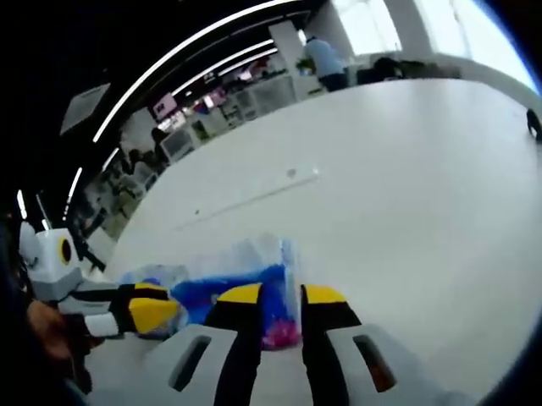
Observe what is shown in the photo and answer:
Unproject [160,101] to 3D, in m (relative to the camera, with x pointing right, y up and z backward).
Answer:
(-2.112, 1.866, -2.253)

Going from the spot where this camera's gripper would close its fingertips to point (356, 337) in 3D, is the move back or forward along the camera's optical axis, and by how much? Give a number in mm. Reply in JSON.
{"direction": "back", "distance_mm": 77}

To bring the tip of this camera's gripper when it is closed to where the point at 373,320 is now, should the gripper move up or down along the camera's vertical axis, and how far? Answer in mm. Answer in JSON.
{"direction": "down", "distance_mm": 36}

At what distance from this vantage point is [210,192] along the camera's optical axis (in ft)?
1.23

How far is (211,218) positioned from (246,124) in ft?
1.98

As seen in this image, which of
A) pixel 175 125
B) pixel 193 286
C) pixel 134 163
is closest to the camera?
pixel 193 286

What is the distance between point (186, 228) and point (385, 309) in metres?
0.34

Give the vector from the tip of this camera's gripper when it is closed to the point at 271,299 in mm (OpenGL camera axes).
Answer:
(-18, -22, -7)

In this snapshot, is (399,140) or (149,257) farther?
(149,257)

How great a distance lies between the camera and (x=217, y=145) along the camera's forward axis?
2.209 ft

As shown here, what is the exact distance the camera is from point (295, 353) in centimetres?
11.0

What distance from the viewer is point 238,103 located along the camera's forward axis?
7.912 ft

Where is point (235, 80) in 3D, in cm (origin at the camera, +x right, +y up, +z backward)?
(-127.4, 367.1, -420.7)

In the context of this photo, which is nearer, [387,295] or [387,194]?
[387,295]

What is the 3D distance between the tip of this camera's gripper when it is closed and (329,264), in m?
0.05

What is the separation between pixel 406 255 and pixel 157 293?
0.824 ft

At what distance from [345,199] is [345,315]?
0.17 m

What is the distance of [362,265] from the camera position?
0.15 m

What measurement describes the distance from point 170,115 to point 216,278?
357.6cm

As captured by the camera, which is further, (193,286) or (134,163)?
(134,163)

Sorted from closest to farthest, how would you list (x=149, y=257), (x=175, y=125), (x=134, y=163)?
(x=149, y=257) → (x=134, y=163) → (x=175, y=125)

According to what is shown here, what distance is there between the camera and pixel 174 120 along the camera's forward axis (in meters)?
2.65

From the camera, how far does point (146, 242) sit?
0.35 metres

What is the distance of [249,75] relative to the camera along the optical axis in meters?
4.21

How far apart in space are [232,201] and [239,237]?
0.09 m

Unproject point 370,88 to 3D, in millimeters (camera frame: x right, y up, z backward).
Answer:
(379, 489, -555)

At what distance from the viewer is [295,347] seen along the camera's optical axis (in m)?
0.12
